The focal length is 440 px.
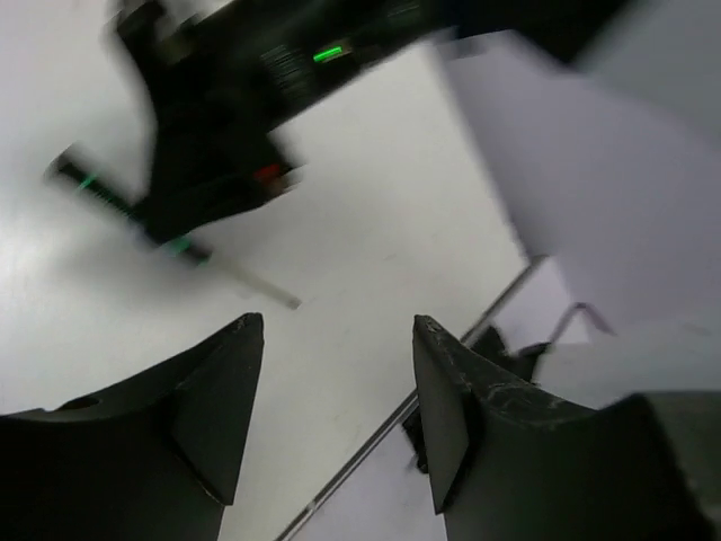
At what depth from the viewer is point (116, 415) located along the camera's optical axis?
0.065 metres

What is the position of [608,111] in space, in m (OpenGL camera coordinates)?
(0.322, 0.205, -0.548)

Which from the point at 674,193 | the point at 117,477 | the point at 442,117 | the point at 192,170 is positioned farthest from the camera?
the point at 442,117

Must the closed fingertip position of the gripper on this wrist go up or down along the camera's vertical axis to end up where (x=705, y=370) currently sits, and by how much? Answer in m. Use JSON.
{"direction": "down", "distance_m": 0.044}

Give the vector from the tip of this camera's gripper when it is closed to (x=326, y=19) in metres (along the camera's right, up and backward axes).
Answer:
(-0.006, 0.130, -0.046)

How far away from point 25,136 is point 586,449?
0.433 metres

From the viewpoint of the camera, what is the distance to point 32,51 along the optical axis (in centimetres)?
36.1

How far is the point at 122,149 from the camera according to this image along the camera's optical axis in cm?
38.7

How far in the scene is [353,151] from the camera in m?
0.543

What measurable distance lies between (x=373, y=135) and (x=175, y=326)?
342 mm

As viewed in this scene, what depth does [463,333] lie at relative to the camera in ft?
1.947

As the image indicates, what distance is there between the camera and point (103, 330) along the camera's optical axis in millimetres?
352

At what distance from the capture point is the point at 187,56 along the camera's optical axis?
0.197 meters

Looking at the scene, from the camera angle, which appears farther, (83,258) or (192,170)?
(83,258)

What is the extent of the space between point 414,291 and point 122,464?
50.7cm

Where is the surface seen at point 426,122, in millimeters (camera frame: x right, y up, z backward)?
(107, 220, -636)

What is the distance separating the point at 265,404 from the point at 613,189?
0.526 meters

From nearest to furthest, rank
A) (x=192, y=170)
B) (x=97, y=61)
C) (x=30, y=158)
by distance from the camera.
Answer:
(x=192, y=170), (x=30, y=158), (x=97, y=61)

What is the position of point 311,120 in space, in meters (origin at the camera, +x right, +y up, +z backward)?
(-0.047, 0.181, -0.516)

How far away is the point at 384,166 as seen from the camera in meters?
0.569

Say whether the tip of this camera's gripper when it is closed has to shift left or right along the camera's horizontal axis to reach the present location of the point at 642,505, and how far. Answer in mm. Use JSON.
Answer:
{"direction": "right", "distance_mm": 29}

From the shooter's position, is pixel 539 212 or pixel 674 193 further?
pixel 539 212

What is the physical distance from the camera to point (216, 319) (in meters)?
0.407

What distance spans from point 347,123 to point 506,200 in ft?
0.987

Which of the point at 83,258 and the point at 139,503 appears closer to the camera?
the point at 139,503

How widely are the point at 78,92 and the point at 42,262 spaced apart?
15.1 cm

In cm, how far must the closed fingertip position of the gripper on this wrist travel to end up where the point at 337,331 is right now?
33.4
